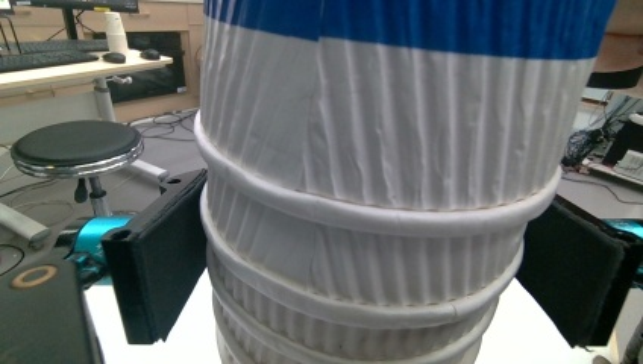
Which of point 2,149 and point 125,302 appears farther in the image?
point 2,149

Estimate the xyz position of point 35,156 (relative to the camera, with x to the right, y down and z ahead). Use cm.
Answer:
(-76.4, -6.6, 87.1)

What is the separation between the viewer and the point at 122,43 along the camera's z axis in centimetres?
154.4

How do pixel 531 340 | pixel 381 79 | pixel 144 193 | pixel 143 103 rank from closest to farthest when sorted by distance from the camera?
pixel 381 79 < pixel 531 340 < pixel 144 193 < pixel 143 103

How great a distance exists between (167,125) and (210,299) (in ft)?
8.151

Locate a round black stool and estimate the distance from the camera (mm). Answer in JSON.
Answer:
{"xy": [78, 147], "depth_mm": 937}

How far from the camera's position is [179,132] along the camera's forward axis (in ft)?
7.986

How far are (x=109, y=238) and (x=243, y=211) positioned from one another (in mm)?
31

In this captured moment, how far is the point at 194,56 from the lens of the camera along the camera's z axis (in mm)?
2730

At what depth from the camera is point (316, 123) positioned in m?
0.038

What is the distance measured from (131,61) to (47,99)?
56.9 cm

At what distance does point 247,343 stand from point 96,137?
1177 mm

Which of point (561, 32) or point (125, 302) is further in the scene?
point (125, 302)

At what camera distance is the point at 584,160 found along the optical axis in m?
2.417

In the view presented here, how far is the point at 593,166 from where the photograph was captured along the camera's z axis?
231.7 cm

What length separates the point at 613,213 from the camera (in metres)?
1.884

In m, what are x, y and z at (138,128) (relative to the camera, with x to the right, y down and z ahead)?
(-1.367, -0.401, 2.444)

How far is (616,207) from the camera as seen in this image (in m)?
1.944
